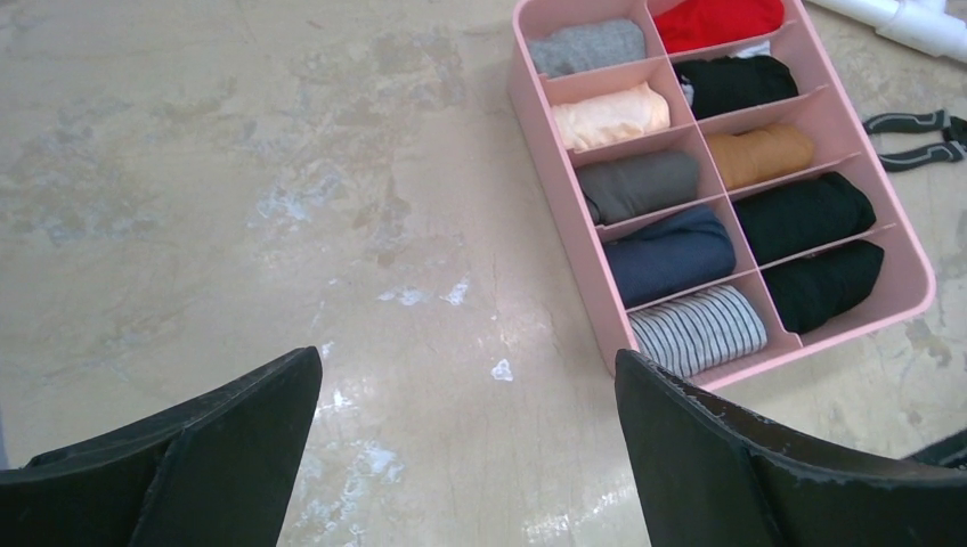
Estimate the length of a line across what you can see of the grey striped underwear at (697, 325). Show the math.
Real size ~ 5.2 cm
Opposite edges: (687, 295), (711, 366)
Size in pixels = sqrt((711 - 687)**2 + (366 - 295)**2) = 75 px
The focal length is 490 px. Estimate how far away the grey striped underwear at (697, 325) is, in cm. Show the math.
Depth = focal length * real size / size in pixels = 490 * 5.2 / 75 = 34.0 cm
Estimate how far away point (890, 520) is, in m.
0.049
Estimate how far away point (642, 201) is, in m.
0.365
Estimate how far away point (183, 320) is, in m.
0.362
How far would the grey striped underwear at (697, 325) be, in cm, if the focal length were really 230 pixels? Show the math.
Depth = focal length * real size / size in pixels = 230 * 5.2 / 75 = 15.9 cm
